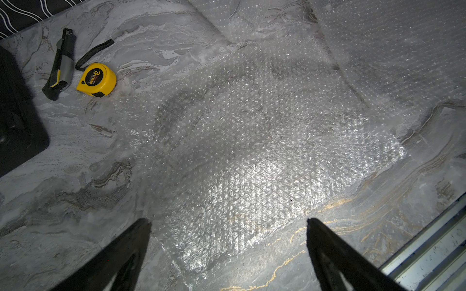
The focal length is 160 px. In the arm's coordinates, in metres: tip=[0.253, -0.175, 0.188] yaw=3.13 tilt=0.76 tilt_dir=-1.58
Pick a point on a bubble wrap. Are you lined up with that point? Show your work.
Bubble wrap: at (256, 137)
Going straight down, the gripper lands at: (230, 205)
Offset right in the picture: about 0.047 m
Offset up in the picture: about 0.107 m
Picture right, in the arm's axes = (cos(yaw), sin(yaw)) = (cos(3.13), sin(3.13)) = (-1.000, 0.012)
Picture up, in the arm's axes = (-sin(yaw), cos(yaw)) = (-0.012, -1.000)
Move = offset right * picture right + offset up * picture up = 0.047 * (-1.000, 0.012) + 0.107 * (-0.012, -1.000) = (-0.048, -0.106) m
Target = tip + move = (0.253, -0.175) + (-0.048, -0.106) = (0.205, -0.281) m
Length of the move = sqrt((-0.048)^2 + (-0.106)^2) = 0.116 m
Lined up (within 0.02 m)? 0.116 >= 0.02, so no
